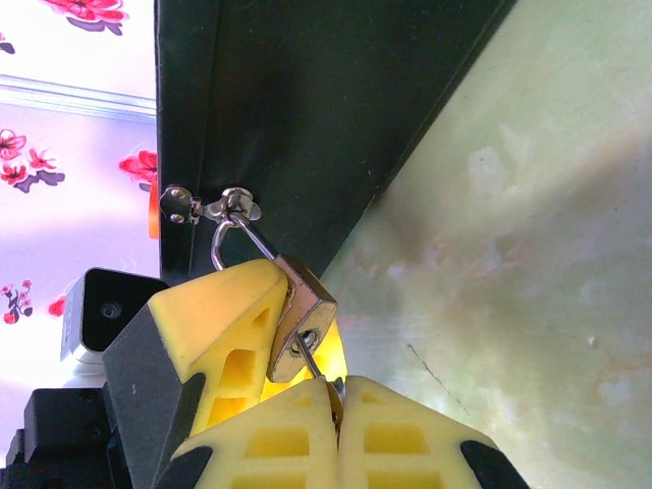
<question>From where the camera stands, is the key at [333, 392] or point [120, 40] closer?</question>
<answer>the key at [333, 392]</answer>
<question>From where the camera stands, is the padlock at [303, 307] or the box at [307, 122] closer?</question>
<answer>the padlock</answer>
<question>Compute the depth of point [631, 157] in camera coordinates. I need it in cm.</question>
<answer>about 8 centimetres</answer>
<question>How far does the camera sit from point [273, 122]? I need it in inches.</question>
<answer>about 5 inches</answer>
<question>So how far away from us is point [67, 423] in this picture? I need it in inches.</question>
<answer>about 5 inches</answer>
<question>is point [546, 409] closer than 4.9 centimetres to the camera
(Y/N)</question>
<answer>N</answer>
